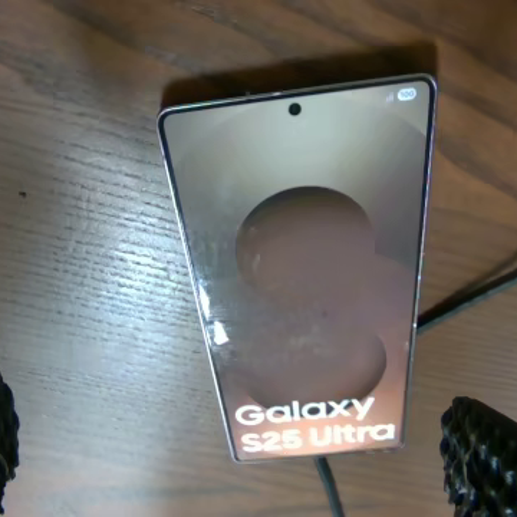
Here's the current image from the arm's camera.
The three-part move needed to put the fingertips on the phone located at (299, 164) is 2 centimeters right, 4 centimeters up and 6 centimeters forward.
